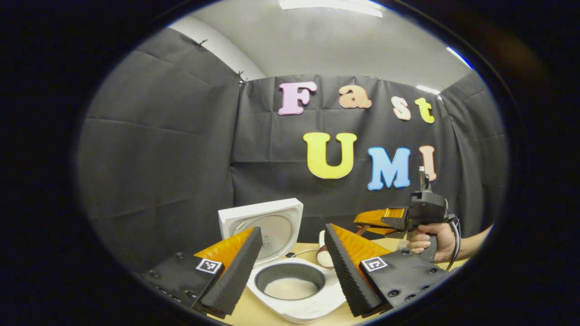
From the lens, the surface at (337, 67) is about 1929 millimeters away.
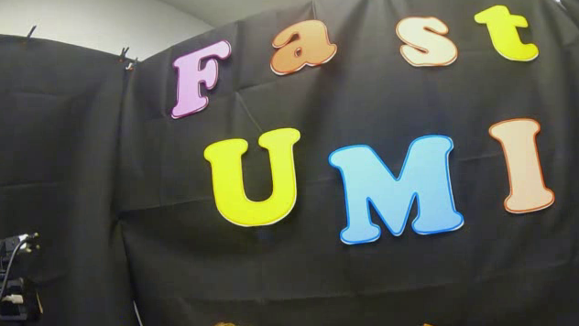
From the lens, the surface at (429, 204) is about 731 millimeters away.
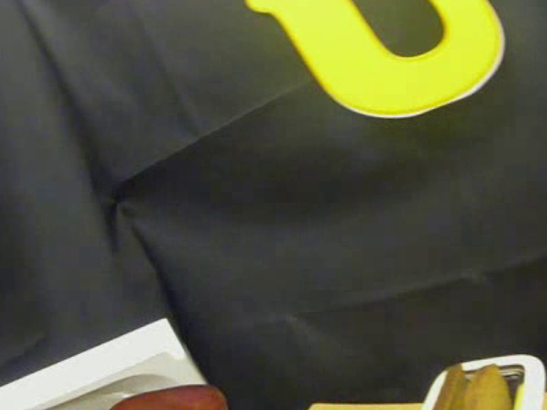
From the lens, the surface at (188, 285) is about 785 millimeters away.
